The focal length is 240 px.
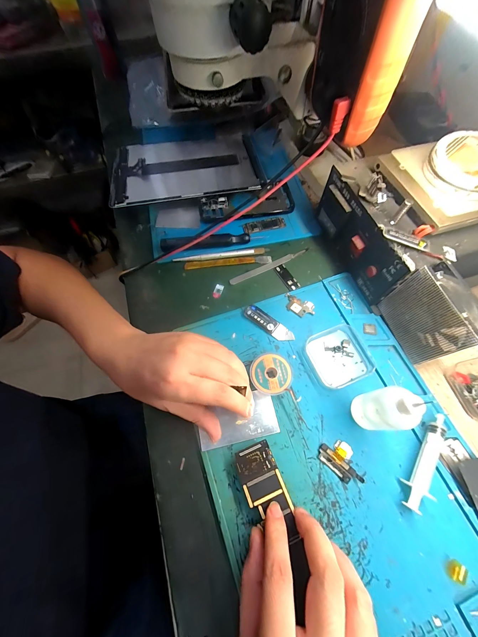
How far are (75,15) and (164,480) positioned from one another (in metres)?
0.885

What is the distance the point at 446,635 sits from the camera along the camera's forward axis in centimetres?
18.5

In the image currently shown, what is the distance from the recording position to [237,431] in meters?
0.245

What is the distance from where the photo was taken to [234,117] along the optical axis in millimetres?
443

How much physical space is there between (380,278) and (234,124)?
16.08 inches

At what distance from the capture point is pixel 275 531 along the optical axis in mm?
186

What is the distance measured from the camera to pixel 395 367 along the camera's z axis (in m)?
0.275

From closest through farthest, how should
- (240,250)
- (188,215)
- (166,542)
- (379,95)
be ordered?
1. (379,95)
2. (166,542)
3. (240,250)
4. (188,215)

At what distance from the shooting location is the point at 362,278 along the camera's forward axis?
0.295m

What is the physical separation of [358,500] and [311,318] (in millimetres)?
185

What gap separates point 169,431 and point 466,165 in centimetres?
39.0

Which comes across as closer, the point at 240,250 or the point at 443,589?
the point at 443,589

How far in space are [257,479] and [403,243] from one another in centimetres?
26.3

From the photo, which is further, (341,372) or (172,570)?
(341,372)

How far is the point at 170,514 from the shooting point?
0.219m

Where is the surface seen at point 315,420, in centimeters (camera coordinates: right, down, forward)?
(8.0, 10.6, 25.1)

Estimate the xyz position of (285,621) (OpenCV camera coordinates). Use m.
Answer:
(0.028, 0.182, 0.145)

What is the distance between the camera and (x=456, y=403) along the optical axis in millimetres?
259

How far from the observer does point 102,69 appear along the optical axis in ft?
1.670

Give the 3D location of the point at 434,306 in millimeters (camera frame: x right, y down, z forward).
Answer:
(183, -12, 226)

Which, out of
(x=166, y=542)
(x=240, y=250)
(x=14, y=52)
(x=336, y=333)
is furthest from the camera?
(x=14, y=52)

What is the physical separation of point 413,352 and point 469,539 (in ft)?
0.542

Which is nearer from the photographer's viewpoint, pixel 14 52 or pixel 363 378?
pixel 363 378
